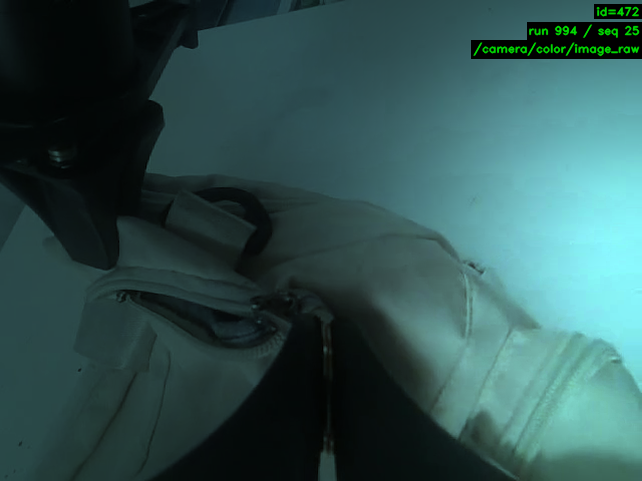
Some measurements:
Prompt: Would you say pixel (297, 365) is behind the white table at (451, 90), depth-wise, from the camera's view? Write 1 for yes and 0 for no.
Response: 0

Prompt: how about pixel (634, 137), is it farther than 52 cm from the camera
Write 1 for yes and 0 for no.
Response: 0

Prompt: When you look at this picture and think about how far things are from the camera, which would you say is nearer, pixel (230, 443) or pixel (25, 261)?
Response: pixel (230, 443)

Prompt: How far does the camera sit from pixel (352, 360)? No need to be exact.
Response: roughly 9 cm

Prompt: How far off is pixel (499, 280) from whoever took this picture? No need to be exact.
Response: roughly 34 cm

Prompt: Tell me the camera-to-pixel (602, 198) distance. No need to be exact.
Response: roughly 34 cm

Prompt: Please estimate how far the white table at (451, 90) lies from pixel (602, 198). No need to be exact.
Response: roughly 17 cm

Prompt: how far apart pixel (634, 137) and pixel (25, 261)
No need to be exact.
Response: roughly 63 cm

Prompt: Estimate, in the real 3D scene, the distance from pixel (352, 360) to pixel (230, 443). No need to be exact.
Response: roughly 3 cm

